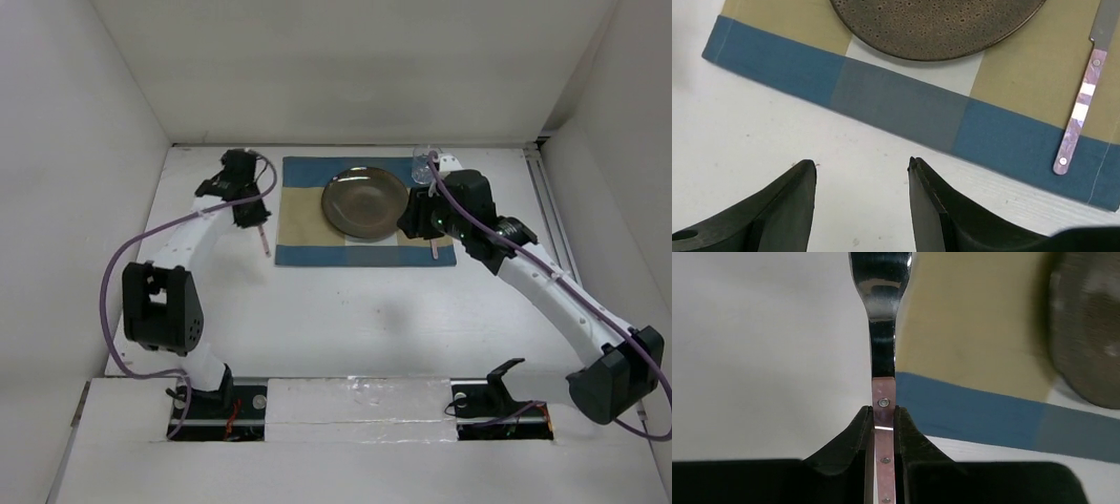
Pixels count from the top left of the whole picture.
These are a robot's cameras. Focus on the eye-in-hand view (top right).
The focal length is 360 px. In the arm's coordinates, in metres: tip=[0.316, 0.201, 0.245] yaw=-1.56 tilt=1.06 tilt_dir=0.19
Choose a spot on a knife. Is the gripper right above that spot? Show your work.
Knife: at (1095, 63)
Going straight down, the gripper lands at: (936, 171)
Gap right in the picture: about 0.147 m
Gap up in the picture: about 0.092 m
Picture right, in the arm's axes = (cos(yaw), sin(yaw)) = (cos(-1.56), sin(-1.56)) = (0.011, -1.000)
Picture up, in the arm's axes = (-sin(yaw), cos(yaw)) = (1.000, 0.011)
Move = gap right * picture right + gap up * picture up = 0.147 * (0.011, -1.000) + 0.092 * (1.000, 0.011) = (0.094, -0.146) m
Target = tip + move = (0.316, 0.201) + (0.094, -0.146) = (0.410, 0.055) m
Distance to move = sqrt(0.094^2 + (-0.146)^2) = 0.174 m
Lined up (within 0.02 m)? 0.174 >= 0.02, so no
